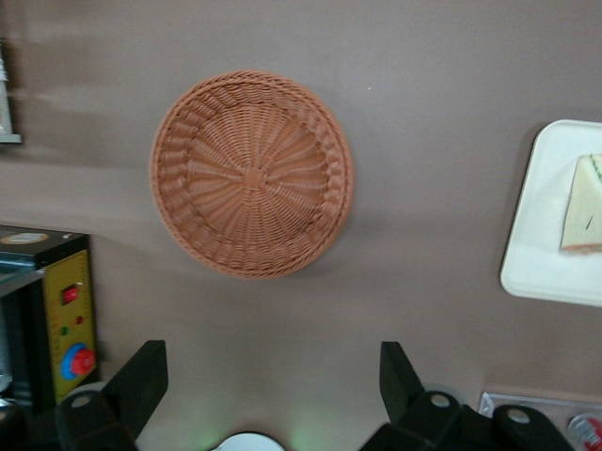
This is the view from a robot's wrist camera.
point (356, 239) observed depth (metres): 0.579
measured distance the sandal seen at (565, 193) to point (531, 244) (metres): Not in frame
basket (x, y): (253, 174)
